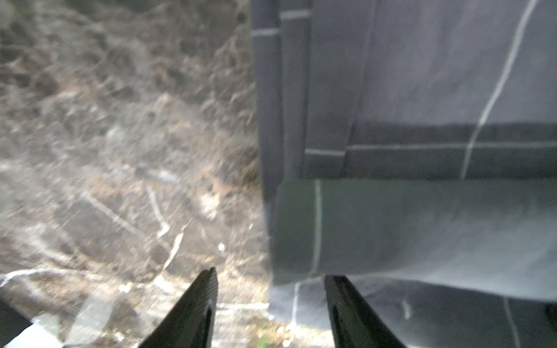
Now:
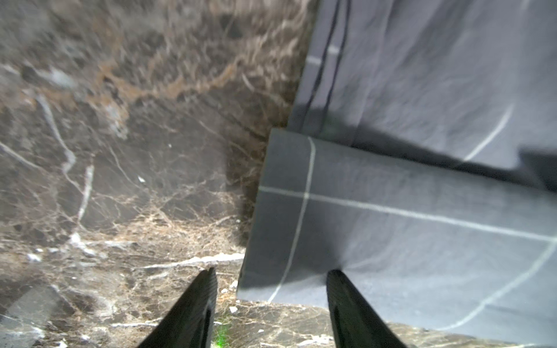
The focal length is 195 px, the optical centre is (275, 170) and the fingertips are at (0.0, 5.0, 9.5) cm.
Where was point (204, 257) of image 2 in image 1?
[266, 304]
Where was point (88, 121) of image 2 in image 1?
[184, 204]
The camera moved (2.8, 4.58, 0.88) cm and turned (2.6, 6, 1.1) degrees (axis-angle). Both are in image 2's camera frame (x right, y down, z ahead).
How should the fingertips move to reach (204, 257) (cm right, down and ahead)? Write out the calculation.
In image 1: (266, 304)
Lens distortion: small
Without the rotation = (266, 304) rotated by (-2.6, -6, -1.1) degrees = (247, 319)
Shift in y = 319 - 257 = 62 px
Pixels from centre = 319 - 170 = 149 px
Depth = (focal length * move down - pixels from centre * move ahead) / shift = (195 * 4.58 - 149 * 0.88) / 62 = (893.1 - 131.12) / 62 = 761.98 / 62 = 12.3 cm
Right of the camera: about -4.4 cm
Down from the camera: about 5.2 cm
Offset = (right, down, depth) - fingertips = (-4.4, 5.2, 12.3) - (0.0, 5.0, 9.5) = (-4.4, 0.2, 2.8) cm
Between the fingers? no
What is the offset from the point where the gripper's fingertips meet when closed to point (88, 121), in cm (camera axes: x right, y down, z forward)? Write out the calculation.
In image 1: (184, 204)
Lens distortion: small
Without the rotation = (184, 204) rotated by (-2.6, -6, -1.1) degrees = (158, 218)
Shift in y = 218 - 121 = 97 px
Pixels from centre = 218 - 170 = 48 px
Depth = (focal length * move down - pixels from centre * move ahead) / shift = (195 * 4.58 - 48 * 0.88) / 97 = (893.1 - 42.24) / 97 = 850.86 / 97 = 8.8 cm
Right of the camera = (x - centre x) * depth / focal length = (88 - 275) * 8.8 / 195 = -8.4 cm
Down from the camera = (y - centre y) * depth / focal length = (121 - 170) * 8.8 / 195 = -2.2 cm
Offset = (right, down, depth) - fingertips = (-8.4, -2.2, 8.8) - (0.0, 5.0, 9.5) = (-8.4, -7.2, -0.7) cm
Between the fingers? no
